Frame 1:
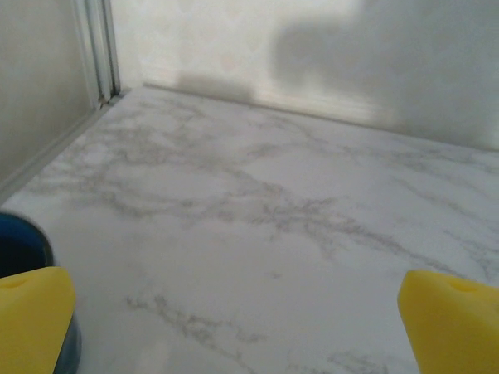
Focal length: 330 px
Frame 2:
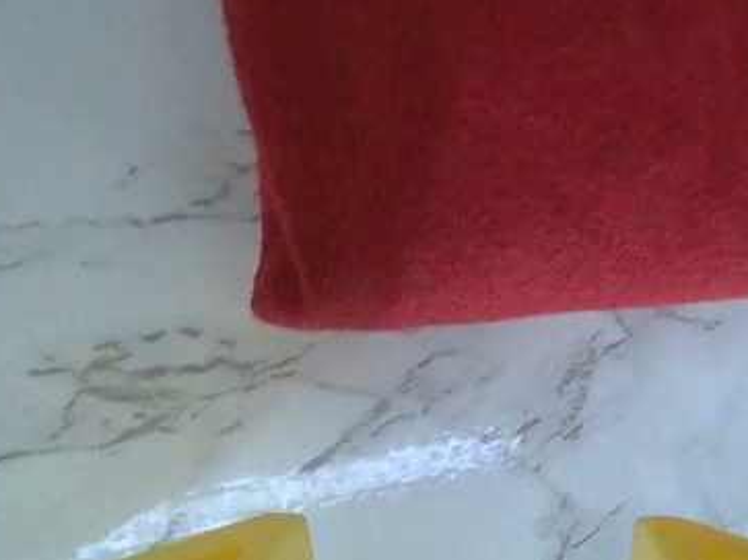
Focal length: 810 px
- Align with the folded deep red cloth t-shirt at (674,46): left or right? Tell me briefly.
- My answer: right.
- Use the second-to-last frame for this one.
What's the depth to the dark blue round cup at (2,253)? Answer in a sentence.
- I'd say 6.8 inches.
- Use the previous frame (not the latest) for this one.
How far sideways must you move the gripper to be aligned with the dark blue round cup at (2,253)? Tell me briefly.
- For the dark blue round cup at (2,253): 5.0 inches left.
